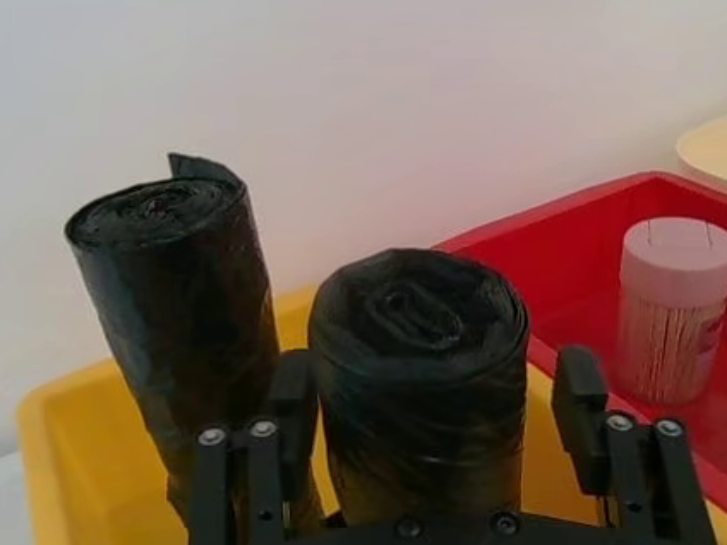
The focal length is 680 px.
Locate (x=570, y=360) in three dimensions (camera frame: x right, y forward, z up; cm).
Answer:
(5.2, 16.5, -2.2)

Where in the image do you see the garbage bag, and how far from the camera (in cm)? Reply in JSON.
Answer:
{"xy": [415, 360], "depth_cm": 14.3}

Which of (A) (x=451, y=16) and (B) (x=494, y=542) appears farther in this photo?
(A) (x=451, y=16)

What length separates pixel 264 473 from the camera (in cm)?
14.2

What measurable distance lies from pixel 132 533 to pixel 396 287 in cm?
20.8

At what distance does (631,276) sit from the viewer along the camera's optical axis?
319mm

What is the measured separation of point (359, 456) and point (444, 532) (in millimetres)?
40

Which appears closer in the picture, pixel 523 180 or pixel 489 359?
pixel 489 359

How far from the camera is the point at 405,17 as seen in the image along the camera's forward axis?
369mm

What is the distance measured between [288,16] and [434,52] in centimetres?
9.0

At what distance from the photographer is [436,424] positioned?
5.61 inches

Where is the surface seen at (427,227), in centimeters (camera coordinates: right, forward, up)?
(4.1, 42.5, 2.8)

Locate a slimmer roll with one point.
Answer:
(172,292)

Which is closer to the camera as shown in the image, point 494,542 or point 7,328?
point 494,542

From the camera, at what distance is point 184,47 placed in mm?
316

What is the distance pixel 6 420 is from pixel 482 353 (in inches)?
11.33

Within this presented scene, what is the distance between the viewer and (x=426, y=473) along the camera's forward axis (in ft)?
0.483

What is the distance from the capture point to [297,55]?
345mm

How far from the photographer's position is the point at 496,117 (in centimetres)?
42.6
